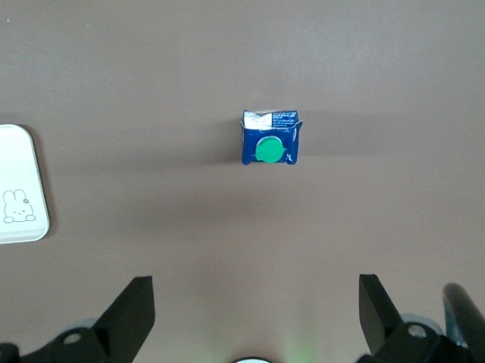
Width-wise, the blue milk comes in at 0.069m.
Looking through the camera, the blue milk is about 0.419m away.
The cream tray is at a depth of 0.635m.
